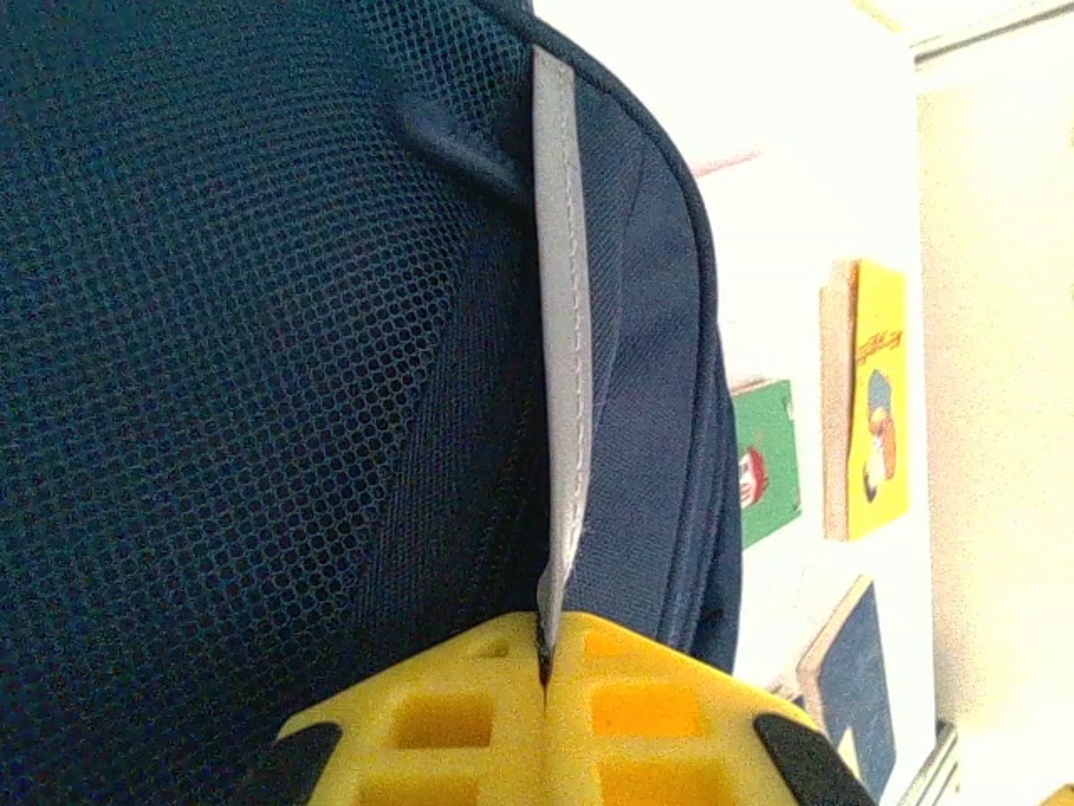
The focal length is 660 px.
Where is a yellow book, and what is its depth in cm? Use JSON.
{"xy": [878, 486], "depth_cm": 53.4}
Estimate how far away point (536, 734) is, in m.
0.062
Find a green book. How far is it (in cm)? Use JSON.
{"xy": [769, 496], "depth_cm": 40.5}
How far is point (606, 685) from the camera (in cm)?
7.1
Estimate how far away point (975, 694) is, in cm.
72.8
